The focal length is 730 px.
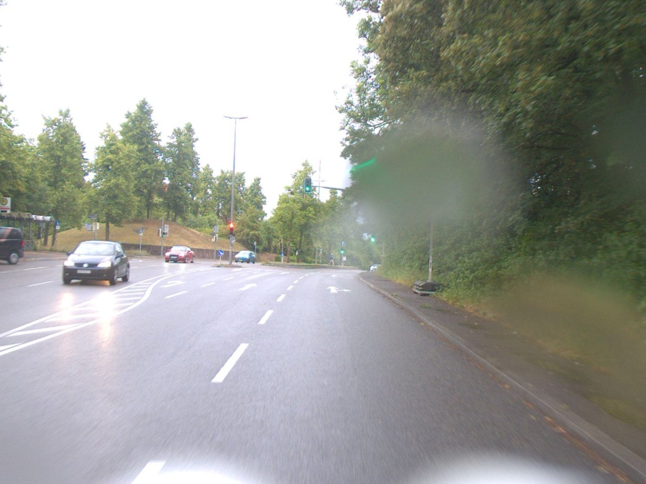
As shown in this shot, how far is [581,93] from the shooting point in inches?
600

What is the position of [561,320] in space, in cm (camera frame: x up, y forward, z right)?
(-109, 1044, 345)

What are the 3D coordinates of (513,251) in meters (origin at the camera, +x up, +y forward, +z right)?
(-0.22, 17.68, 4.65)

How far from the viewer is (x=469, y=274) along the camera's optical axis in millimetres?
20102

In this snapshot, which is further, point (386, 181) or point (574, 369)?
point (386, 181)

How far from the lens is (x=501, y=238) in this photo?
59.8 ft

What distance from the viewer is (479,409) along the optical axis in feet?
22.2

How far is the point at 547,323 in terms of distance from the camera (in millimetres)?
11390

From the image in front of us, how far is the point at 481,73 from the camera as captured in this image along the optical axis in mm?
9346

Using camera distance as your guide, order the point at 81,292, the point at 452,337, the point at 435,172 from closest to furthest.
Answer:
the point at 452,337 → the point at 81,292 → the point at 435,172

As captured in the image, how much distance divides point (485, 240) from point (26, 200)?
4212 centimetres

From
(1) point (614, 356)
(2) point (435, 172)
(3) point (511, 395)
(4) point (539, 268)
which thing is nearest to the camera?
(3) point (511, 395)

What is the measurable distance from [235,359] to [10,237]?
32942mm

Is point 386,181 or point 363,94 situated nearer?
point 363,94

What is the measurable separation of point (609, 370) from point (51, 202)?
65084 millimetres

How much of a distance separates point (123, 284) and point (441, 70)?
16263 mm

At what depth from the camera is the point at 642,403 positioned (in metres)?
6.89

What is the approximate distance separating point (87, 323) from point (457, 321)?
686 centimetres

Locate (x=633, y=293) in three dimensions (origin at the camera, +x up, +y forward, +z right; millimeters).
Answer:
(-697, 10263, 4416)

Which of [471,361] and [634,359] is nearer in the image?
[634,359]

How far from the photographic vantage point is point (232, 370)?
337 inches

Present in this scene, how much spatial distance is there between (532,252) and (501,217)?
1526 mm

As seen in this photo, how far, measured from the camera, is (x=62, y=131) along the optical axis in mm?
69509
